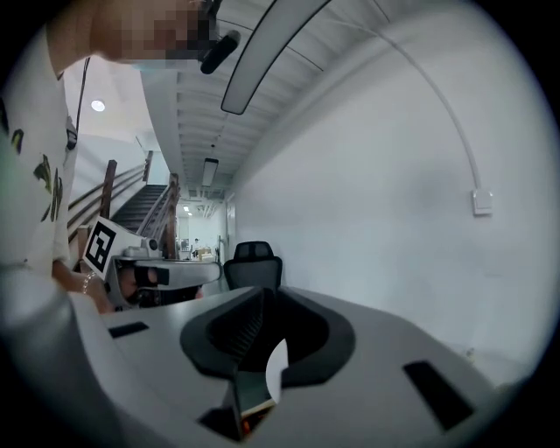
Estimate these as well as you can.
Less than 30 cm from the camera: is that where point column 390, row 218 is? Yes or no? no
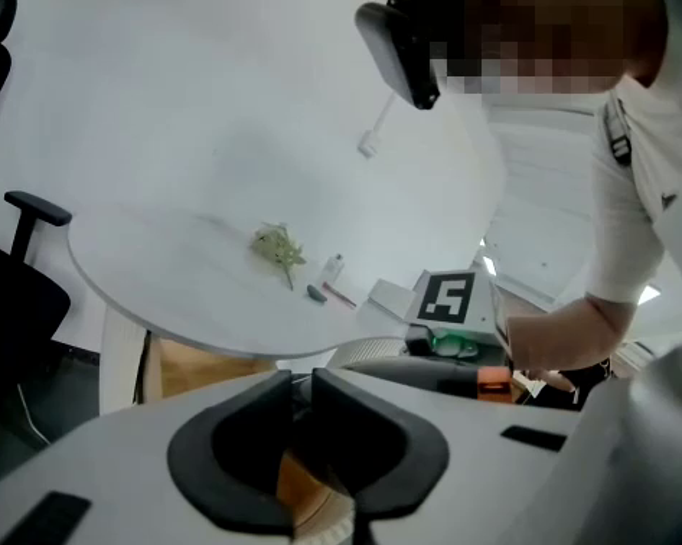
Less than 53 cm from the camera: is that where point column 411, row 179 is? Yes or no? no
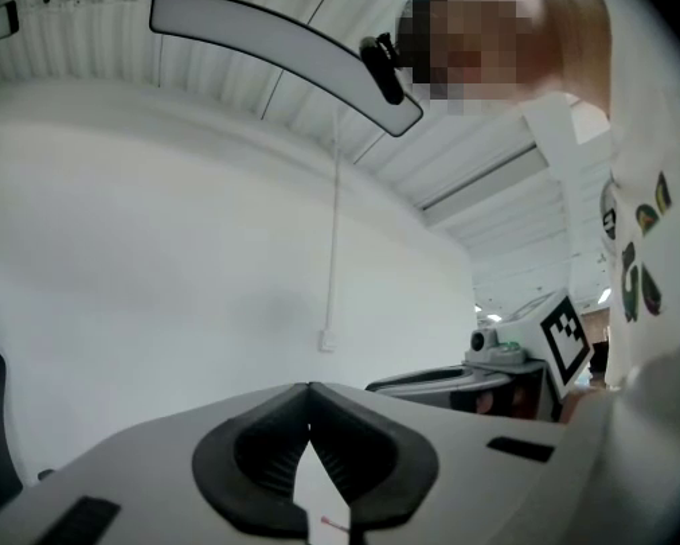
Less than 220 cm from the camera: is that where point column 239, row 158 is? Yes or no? yes
